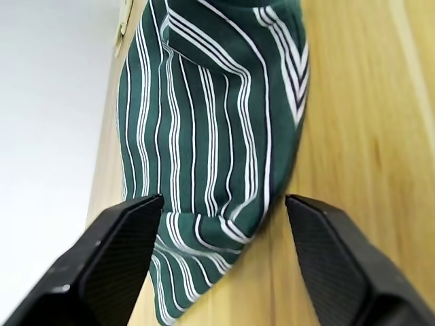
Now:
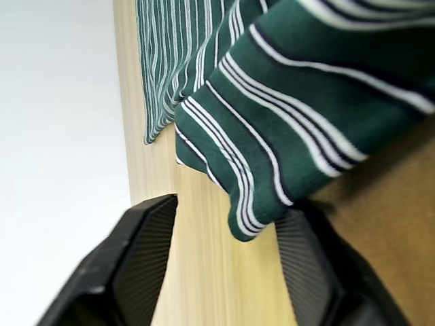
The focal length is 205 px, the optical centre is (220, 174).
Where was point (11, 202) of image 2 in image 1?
out of view
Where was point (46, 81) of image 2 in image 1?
[23, 144]
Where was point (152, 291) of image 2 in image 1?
on the gripper
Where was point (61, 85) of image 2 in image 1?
[37, 149]
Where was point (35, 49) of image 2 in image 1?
[22, 115]
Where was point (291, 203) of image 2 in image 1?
moved
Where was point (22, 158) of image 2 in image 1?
out of view
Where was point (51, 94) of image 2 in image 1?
[24, 156]
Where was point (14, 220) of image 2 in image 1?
out of view
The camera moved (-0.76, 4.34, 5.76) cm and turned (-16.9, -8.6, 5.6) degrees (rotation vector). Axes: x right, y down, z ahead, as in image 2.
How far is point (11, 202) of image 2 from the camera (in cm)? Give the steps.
Same point in image 1: out of view, so can't triangulate
Depth by eye ≈ 53.2 cm
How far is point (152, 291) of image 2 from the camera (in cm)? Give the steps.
Same point in image 1: it moves with the camera, so can't triangulate
Depth by eye ≈ 7.2 cm
